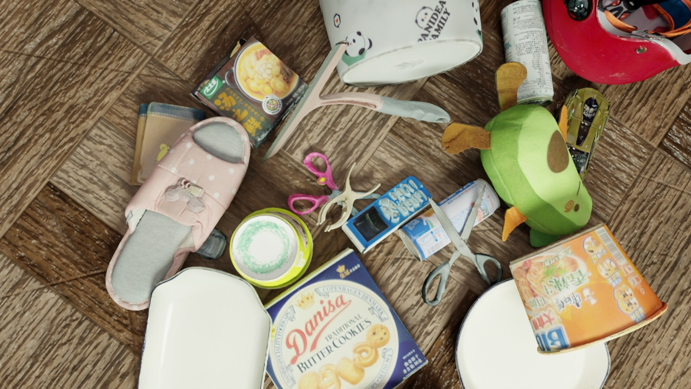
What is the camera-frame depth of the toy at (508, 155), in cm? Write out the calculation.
Edge pixels: (496, 71), (586, 224)
Real size across the line of sight ≈ 22.6 cm
Size in pixels = sqrt((586 - 496)^2 + (224 - 71)^2) = 178 px
Focal length ≈ 500 px
Depth = focal length * real size / size in pixels = 500 * 22.6 / 178 = 63.5 cm
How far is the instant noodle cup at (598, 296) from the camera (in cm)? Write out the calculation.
Edge pixels: (539, 352), (662, 301)
Real size across the line of sight ≈ 15.8 cm
Size in pixels = sqrt((662 - 539)^2 + (352 - 301)^2) = 133 px
Depth = focal length * real size / size in pixels = 500 * 15.8 / 133 = 59.4 cm
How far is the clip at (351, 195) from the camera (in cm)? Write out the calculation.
Edge pixels: (316, 225), (380, 184)
Real size across the line of sight ≈ 10.2 cm
Size in pixels = sqrt((380 - 316)^2 + (225 - 184)^2) = 76 px
Depth = focal length * real size / size in pixels = 500 * 10.2 / 76 = 67.1 cm
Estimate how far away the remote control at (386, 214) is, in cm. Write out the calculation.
Edge pixels: (351, 240), (424, 186)
Real size across the line of sight ≈ 12.5 cm
Size in pixels = sqrt((424 - 351)^2 + (240 - 186)^2) = 91 px
Depth = focal length * real size / size in pixels = 500 * 12.5 / 91 = 68.7 cm
